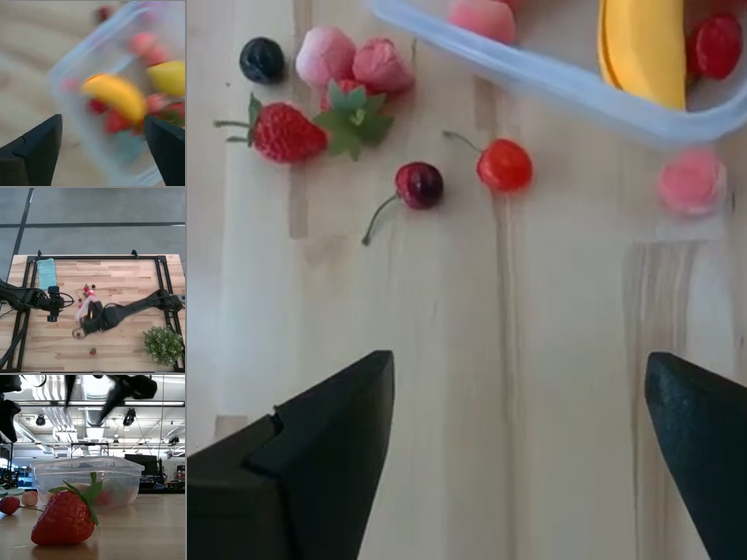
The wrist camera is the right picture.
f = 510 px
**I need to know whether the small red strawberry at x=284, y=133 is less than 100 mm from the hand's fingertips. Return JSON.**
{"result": false}

